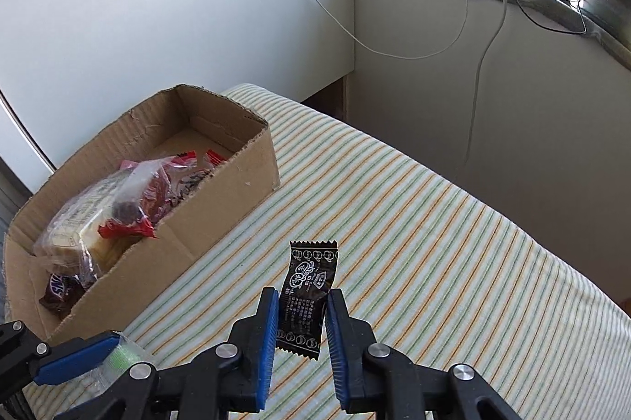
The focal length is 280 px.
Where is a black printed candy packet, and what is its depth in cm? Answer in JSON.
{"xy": [307, 299], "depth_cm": 11.0}
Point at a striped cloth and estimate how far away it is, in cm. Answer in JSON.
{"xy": [456, 283], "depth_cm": 17.9}
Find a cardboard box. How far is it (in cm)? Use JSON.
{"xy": [223, 205], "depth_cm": 19.6}
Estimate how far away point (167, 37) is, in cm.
27.0
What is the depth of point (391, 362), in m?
0.069
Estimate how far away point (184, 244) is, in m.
0.185
